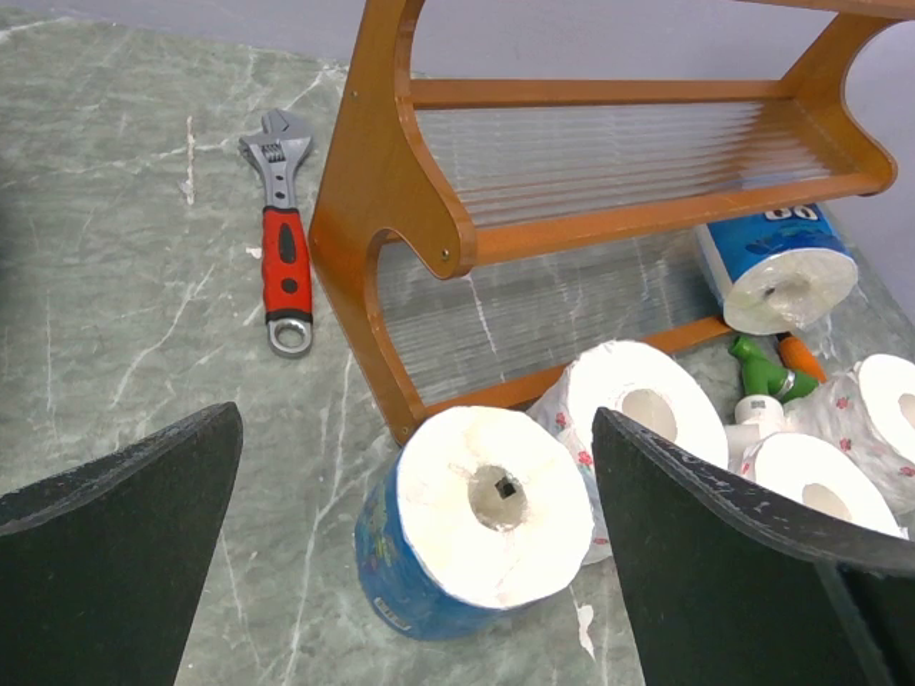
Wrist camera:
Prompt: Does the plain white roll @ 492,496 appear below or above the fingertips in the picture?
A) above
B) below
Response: B)

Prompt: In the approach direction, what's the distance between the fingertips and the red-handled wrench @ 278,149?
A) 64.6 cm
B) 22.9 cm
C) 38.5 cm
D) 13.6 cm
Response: C)

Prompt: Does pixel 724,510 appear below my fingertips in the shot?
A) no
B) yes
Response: B)

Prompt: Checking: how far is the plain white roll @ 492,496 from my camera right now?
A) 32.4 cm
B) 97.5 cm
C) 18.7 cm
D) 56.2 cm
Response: A)

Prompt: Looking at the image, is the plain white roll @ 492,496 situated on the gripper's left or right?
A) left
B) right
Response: B)

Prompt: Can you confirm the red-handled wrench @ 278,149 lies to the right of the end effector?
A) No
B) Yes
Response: A)

